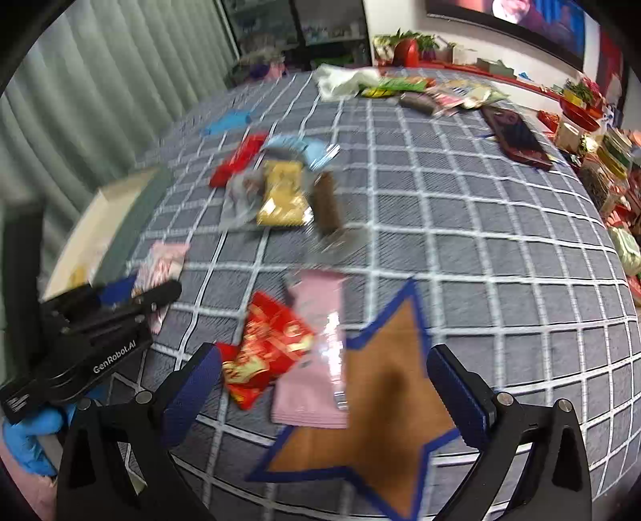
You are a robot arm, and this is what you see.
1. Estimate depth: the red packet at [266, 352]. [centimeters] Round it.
around 12 cm
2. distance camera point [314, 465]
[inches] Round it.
around 4 in
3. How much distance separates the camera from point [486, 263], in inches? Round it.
around 6 in
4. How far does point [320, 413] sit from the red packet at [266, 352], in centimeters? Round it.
around 4 cm
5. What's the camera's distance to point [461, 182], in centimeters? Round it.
around 19 cm
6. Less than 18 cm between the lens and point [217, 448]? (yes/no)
yes
